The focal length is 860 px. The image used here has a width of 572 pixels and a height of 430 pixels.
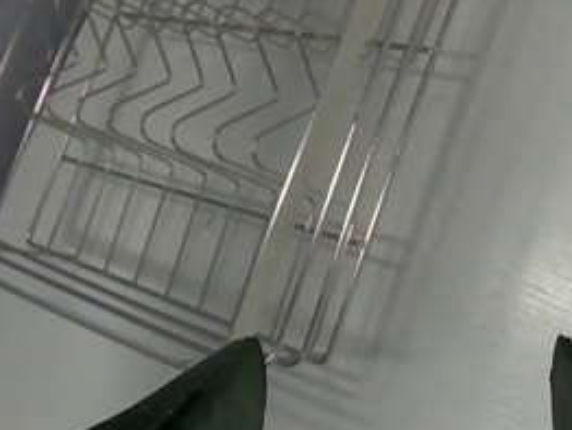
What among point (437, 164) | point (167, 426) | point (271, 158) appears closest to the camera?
point (167, 426)

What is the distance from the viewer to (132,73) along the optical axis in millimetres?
645

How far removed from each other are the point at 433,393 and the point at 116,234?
0.889 ft

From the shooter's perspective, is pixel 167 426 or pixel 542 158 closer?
pixel 167 426

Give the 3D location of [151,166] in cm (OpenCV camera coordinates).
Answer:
(-8.7, -3.2, 59.9)

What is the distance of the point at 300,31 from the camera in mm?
545

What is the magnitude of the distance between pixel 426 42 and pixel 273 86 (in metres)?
0.11

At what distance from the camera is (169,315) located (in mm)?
546

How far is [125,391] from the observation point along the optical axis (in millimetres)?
552

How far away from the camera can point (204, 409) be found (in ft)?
0.38

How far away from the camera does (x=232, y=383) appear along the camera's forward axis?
13.2 cm

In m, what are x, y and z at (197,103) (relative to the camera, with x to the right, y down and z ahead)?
(-0.056, -0.073, 0.590)

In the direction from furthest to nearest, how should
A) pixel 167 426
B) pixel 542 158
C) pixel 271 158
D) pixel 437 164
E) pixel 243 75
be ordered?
pixel 243 75, pixel 271 158, pixel 437 164, pixel 542 158, pixel 167 426

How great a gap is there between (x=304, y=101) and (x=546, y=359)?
0.23 metres

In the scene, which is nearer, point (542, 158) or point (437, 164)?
point (542, 158)

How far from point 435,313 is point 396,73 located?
0.14 meters

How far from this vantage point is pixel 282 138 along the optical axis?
0.53 metres

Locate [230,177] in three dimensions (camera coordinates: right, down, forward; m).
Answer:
(-0.033, -0.023, 0.545)

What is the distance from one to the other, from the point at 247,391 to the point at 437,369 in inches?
11.43

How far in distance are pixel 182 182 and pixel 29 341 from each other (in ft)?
0.53

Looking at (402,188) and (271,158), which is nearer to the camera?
(402,188)

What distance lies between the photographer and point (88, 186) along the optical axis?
63.6 centimetres

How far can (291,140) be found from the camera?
0.53 metres
